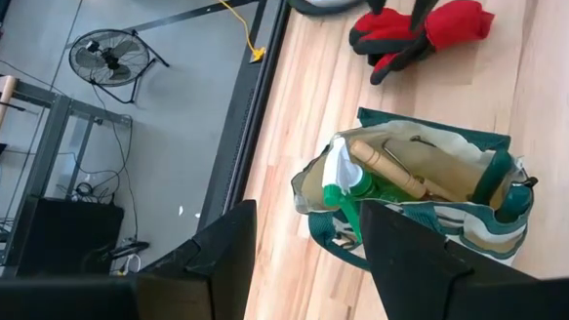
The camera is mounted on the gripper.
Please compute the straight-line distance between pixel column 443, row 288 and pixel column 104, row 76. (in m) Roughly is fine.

My estimate is 2.74 m.

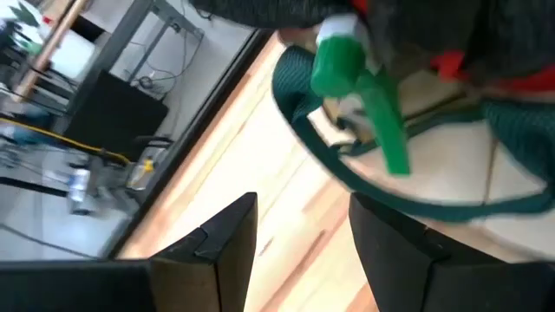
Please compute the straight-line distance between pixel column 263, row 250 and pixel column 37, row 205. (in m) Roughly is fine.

My estimate is 4.04 m.

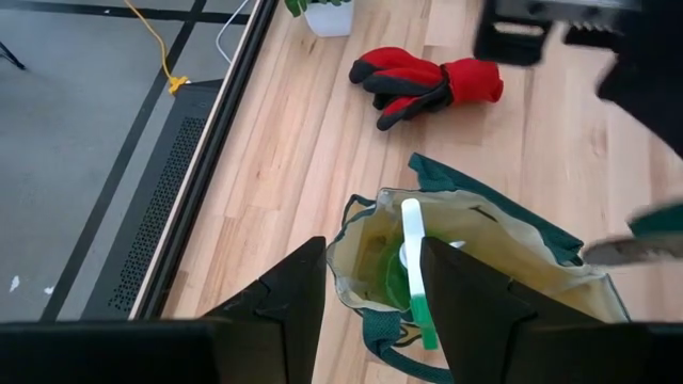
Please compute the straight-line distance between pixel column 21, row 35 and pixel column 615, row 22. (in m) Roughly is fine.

My estimate is 2.71 m.

